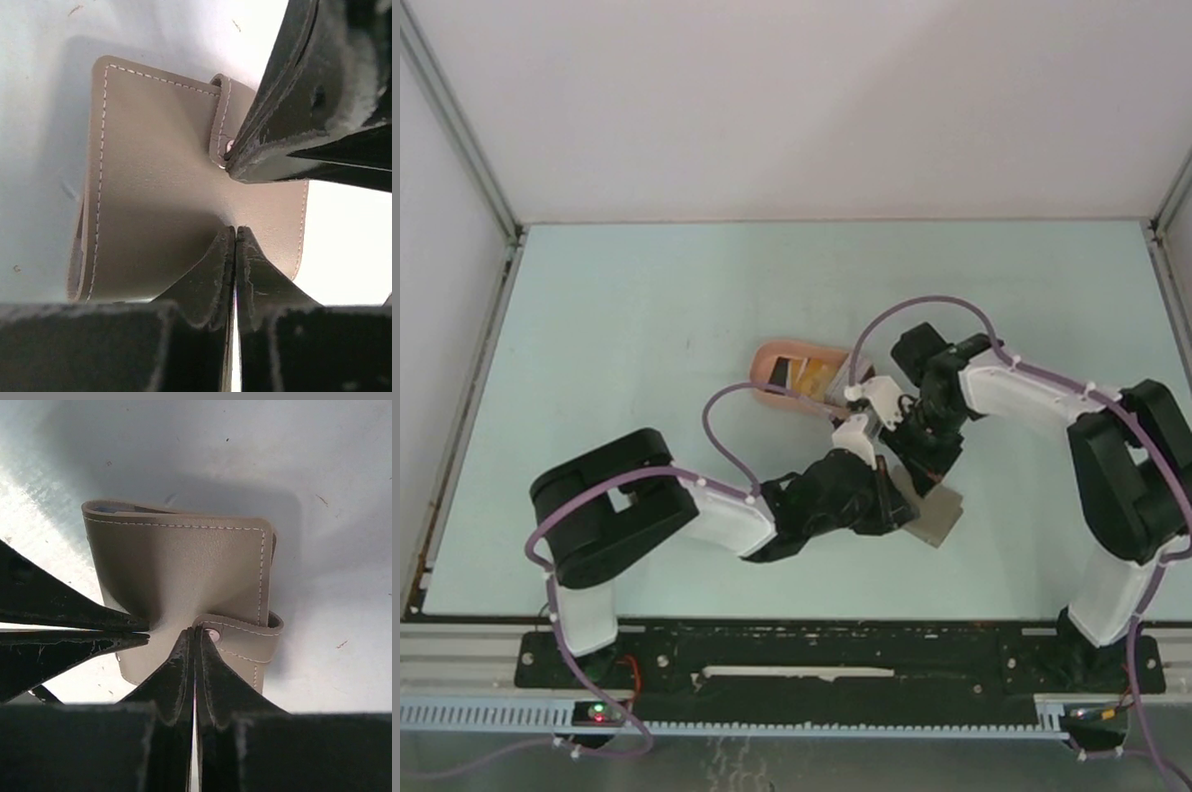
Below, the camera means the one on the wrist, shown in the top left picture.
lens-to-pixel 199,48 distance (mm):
155
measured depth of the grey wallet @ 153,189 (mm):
129
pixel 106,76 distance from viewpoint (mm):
116
